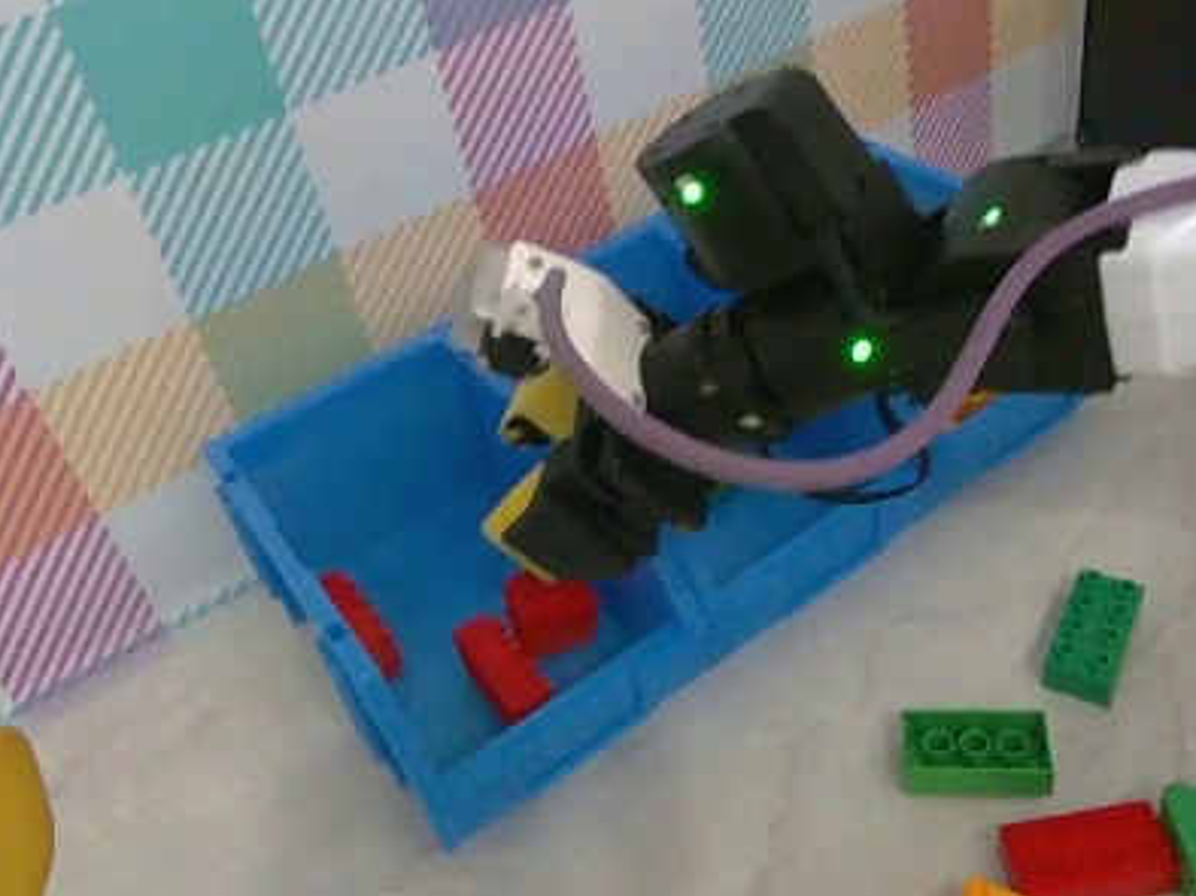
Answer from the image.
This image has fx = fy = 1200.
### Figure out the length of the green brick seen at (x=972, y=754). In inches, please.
2.5 inches

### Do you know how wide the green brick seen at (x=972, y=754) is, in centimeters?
3.5 centimeters

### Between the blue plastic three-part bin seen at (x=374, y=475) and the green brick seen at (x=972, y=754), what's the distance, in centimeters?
35.5 centimeters

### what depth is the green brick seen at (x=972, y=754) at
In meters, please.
0.520 meters

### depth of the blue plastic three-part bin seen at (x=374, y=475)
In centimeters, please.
68.5 centimeters

